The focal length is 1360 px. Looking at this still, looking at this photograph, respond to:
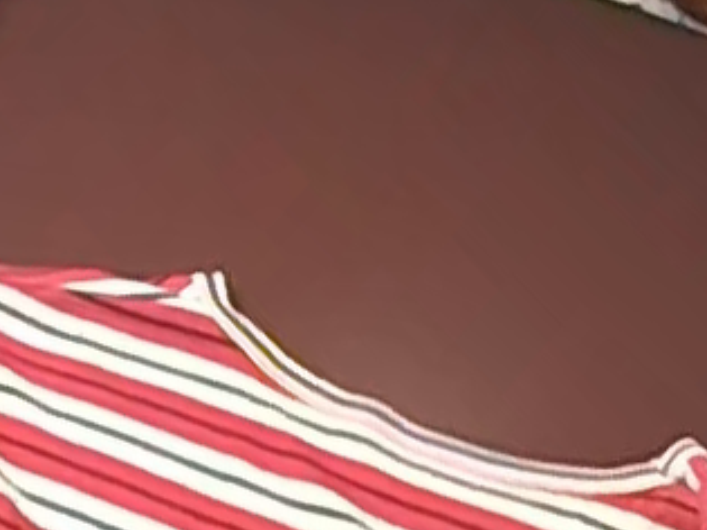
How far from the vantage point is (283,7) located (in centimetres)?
125.0

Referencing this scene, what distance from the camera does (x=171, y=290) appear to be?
2.136ft

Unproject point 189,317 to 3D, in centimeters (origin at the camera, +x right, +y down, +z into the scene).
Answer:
(-7.5, 2.4, 64.0)

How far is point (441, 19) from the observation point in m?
1.266

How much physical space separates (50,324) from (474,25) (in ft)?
2.308

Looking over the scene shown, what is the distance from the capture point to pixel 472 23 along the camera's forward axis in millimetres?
1257

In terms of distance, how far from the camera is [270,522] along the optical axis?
1.880ft

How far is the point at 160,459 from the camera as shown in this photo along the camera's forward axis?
0.595m

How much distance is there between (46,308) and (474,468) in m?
0.213

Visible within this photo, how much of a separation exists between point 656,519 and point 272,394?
0.181m

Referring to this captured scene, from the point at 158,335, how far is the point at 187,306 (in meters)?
0.019

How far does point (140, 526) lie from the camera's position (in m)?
0.573

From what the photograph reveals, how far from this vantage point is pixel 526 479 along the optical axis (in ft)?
1.909

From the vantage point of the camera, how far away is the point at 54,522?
0.574 metres

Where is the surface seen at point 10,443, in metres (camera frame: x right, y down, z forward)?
(-0.146, 0.076, 0.608)

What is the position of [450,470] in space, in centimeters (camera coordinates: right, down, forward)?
(4.2, 8.8, 58.8)

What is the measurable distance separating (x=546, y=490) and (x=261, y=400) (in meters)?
0.137
